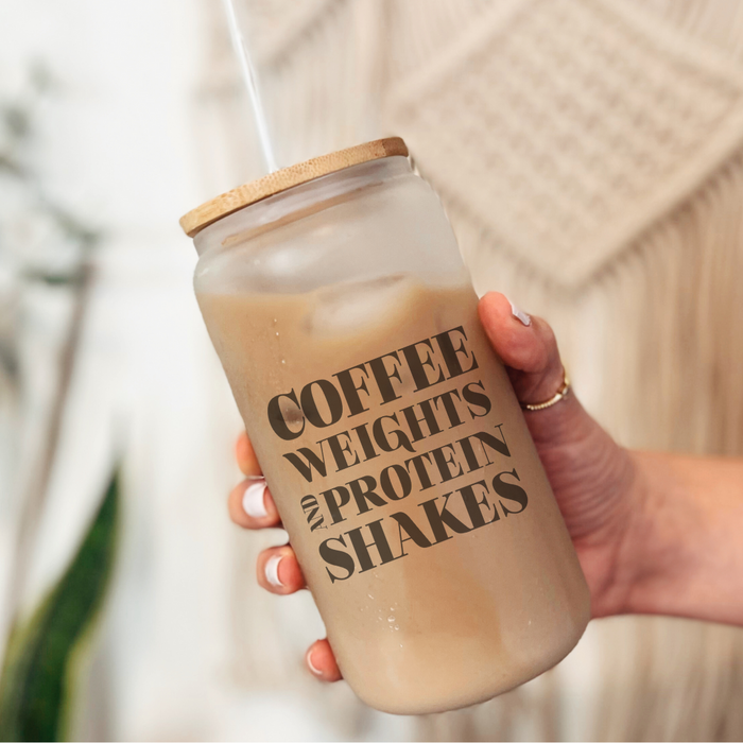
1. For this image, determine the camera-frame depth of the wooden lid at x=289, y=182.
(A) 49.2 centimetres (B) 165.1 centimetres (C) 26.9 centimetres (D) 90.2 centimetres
(C)
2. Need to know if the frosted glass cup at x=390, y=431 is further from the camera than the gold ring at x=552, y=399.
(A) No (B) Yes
(A)
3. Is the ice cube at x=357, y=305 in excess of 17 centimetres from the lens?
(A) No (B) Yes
(B)
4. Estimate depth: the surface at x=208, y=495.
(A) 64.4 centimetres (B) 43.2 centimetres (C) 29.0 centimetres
(B)
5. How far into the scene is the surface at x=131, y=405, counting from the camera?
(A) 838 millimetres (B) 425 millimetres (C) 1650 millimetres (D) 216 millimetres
(B)
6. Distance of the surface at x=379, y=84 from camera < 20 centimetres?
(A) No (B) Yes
(A)
